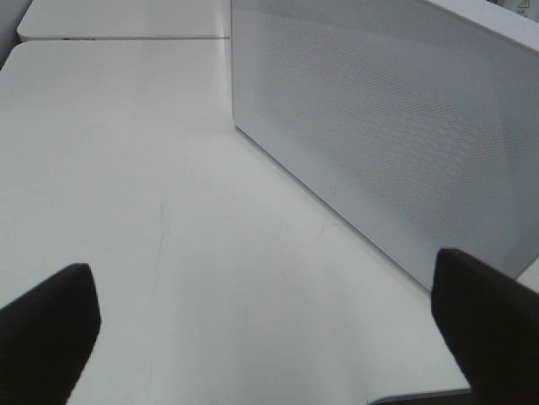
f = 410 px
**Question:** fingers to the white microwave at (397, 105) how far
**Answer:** About 250 mm from the white microwave at (397, 105).

